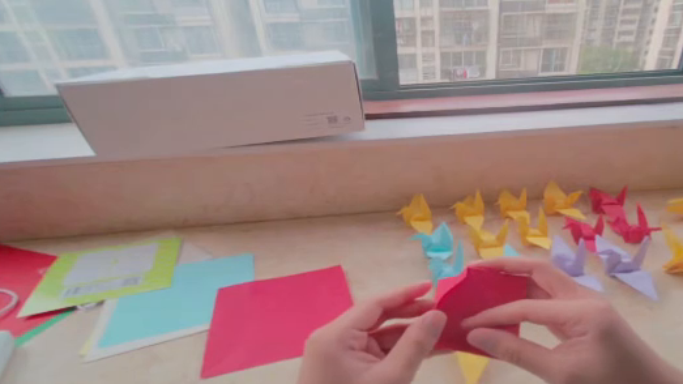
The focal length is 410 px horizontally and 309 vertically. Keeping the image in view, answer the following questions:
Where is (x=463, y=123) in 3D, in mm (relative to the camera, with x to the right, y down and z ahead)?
(193, -143, 622)

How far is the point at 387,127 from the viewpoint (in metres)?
0.63

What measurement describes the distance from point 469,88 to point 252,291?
672 mm

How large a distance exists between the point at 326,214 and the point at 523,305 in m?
0.47

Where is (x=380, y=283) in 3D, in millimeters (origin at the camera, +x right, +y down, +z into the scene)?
(48, 141, 491)

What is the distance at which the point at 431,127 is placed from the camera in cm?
61.8

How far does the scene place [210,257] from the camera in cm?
60.2

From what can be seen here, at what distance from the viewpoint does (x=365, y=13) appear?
0.74 meters

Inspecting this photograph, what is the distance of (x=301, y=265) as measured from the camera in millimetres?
550

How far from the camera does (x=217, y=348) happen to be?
0.43 meters

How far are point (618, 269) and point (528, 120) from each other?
32.1 cm

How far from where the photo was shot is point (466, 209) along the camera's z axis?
605 millimetres

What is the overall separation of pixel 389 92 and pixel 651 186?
1.799 feet

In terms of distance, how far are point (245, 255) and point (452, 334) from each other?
1.261 ft

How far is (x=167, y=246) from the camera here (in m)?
0.65

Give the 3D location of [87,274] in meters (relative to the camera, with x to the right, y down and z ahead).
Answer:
(-0.307, 0.134, 0.583)

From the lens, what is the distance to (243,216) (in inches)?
27.51
